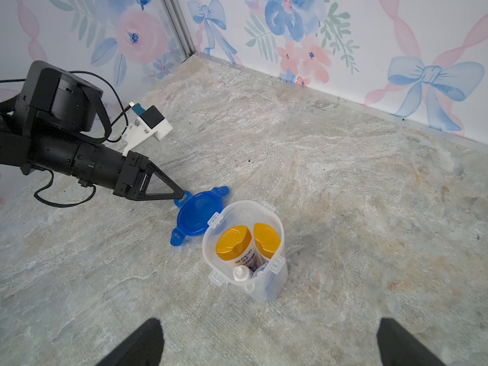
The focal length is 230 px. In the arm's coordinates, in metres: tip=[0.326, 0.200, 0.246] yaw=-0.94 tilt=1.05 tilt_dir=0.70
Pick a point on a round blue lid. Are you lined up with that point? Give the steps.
Round blue lid: at (195, 214)
Spot straight below the gripper: (294, 352)
Offset right in the picture ~ -0.169 m
Offset up in the picture ~ 0.194 m
Picture right, in the arm's axes = (cos(yaw), sin(yaw)) = (cos(-0.94), sin(-0.94)) = (0.590, -0.808)
Picture up, in the arm's axes = (-sin(yaw), cos(yaw)) = (0.808, 0.590)
Move = offset right * picture right + offset up * picture up = -0.169 * (0.590, -0.808) + 0.194 * (0.808, 0.590) = (0.057, 0.251) m
Goal = tip + move = (0.326, 0.200) + (0.057, 0.251) = (0.383, 0.451) m
Length of the move = sqrt(0.057**2 + 0.251**2) = 0.257 m
Lined up (within 0.02 m)? 0.257 >= 0.02, so no
